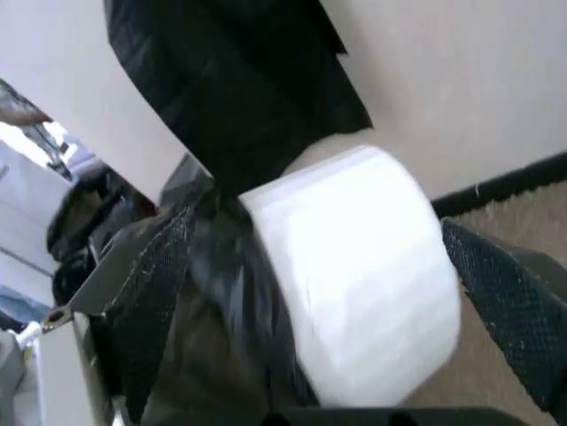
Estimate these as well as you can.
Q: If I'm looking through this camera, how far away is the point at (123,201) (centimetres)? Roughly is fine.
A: 86
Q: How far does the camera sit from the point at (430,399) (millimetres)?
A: 533
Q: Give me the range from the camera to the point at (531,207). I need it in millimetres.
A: 545
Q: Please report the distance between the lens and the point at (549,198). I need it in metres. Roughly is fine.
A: 0.53
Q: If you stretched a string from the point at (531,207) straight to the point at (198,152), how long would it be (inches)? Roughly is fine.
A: 25
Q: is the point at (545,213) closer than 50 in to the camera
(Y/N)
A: Y.
